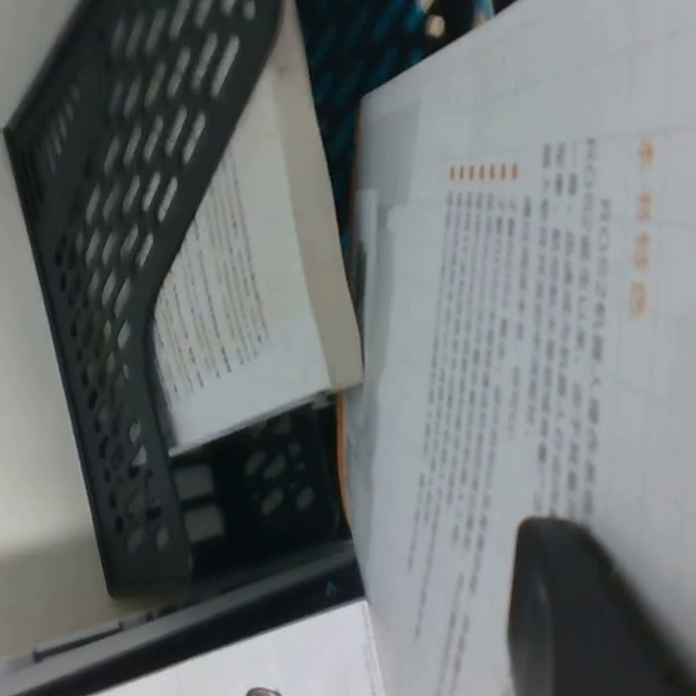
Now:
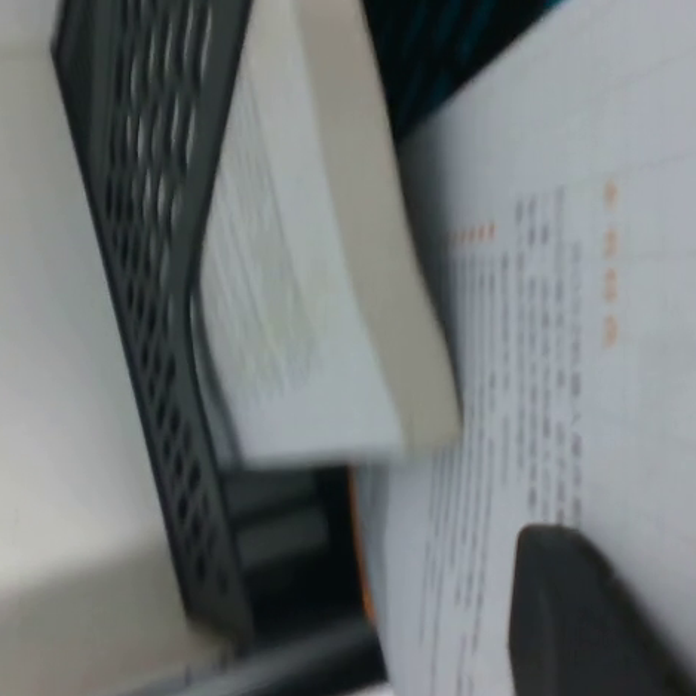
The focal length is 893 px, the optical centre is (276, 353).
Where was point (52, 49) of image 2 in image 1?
[7, 131]
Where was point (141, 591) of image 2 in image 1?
[70, 575]
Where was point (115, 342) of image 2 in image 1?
[51, 369]
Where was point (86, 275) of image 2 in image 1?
[28, 313]
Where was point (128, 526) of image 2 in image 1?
[60, 521]
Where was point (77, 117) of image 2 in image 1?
[28, 186]
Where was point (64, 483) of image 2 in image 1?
[7, 483]
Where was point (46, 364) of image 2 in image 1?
out of view
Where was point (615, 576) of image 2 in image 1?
on the gripper
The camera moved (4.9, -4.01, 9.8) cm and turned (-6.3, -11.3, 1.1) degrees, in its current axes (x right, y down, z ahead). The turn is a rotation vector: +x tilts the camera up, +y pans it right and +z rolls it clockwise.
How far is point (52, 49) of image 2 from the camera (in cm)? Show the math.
Same point in image 1: (7, 131)
Lens distortion: small
With the camera's turn undone = (7, 131) rotated by (6.3, 11.3, -1.1) degrees = (180, 38)
Parallax in x = 180 - 52 = 128 px
Pixels from centre = 180 - 276 = -96 px
Depth = (focal length * move right - pixels from centre * move ahead) / parallax = (893 * 4.9 - (-96) * 9.8) / 128 = (4375.7 - (-940.8)) / 128 = 5316.5 / 128 = 41.5 cm
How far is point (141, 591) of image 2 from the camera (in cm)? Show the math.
Same point in image 1: (70, 575)
Lens distortion: small
With the camera's turn undone = (70, 575) rotated by (6.3, 11.3, -1.1) degrees = (255, 471)
Parallax in y = 471 - 591 = -120 px
Pixels from centre = 471 - 353 = 118 px
Depth = (focal length * move down - pixels from centre * move ahead) / parallax = (893 * (-4.01) - 118 * 9.8) / (-120) = (-3580.93 - 1156.4) / (-120) = -4737.33 / (-120) = 39.5 cm
